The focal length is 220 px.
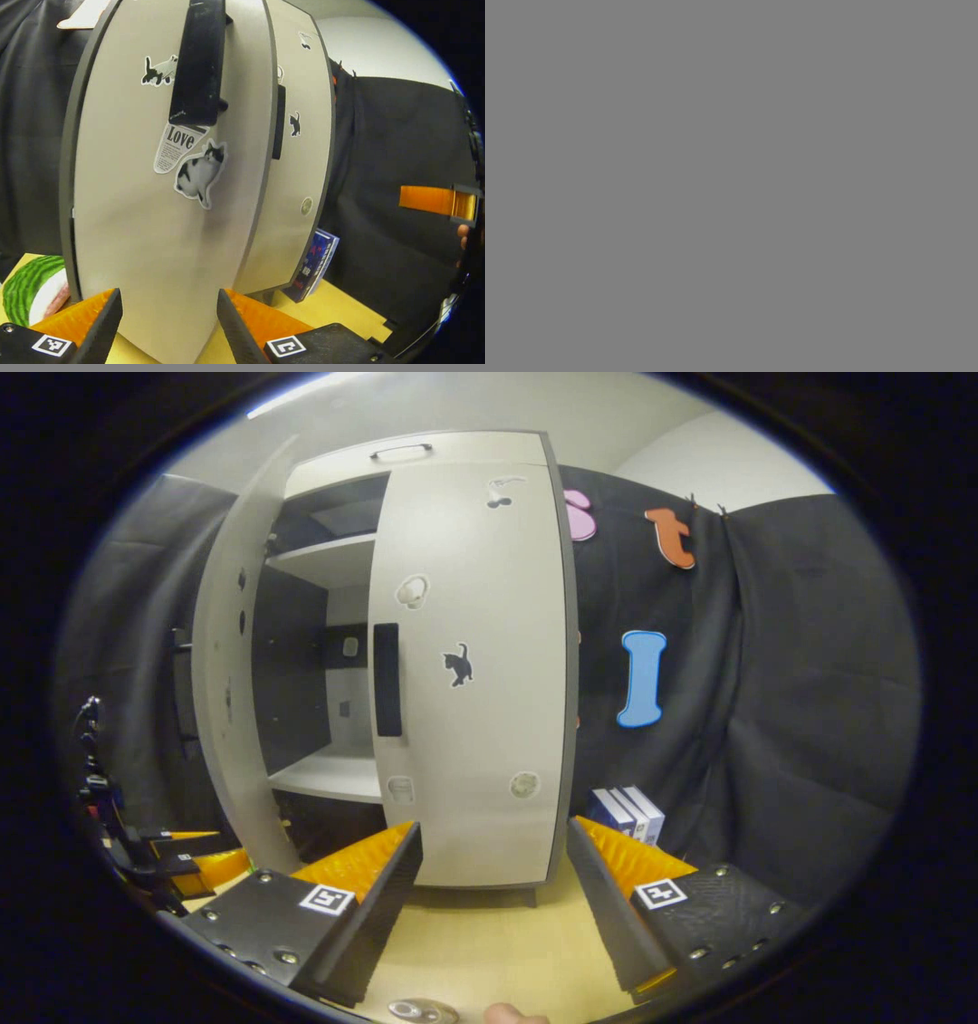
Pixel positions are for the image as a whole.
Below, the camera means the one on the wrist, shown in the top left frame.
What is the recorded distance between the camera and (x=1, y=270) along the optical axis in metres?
0.278

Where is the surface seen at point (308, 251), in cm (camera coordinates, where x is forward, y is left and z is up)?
(54.1, -19.4, -20.3)

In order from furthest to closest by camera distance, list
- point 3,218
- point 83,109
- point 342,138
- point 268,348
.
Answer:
point 342,138 > point 3,218 > point 83,109 > point 268,348

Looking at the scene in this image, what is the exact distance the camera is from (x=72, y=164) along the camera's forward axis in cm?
20.5

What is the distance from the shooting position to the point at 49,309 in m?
0.216

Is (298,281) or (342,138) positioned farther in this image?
(342,138)

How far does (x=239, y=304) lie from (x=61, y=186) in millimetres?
266

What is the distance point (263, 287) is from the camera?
0.392m

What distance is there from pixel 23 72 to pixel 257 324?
0.786 meters

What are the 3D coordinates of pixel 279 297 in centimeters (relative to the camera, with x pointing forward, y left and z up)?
(53.5, -13.7, -36.3)

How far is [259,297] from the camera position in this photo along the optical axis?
473 mm

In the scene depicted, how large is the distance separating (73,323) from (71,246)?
9.41 inches

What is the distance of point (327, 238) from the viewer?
511 millimetres

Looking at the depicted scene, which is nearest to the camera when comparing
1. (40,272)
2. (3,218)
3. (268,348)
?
(268,348)

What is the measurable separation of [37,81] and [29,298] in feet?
2.160

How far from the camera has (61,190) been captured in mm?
205

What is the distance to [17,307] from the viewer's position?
6.00 inches

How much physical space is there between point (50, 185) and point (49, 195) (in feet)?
0.110

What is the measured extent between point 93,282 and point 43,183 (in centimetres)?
42.4

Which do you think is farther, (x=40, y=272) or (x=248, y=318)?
(x=40, y=272)

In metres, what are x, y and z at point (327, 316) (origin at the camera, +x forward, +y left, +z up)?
(0.454, -0.283, -0.394)

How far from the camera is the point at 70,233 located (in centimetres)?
22.0

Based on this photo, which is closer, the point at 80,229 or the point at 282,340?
the point at 282,340
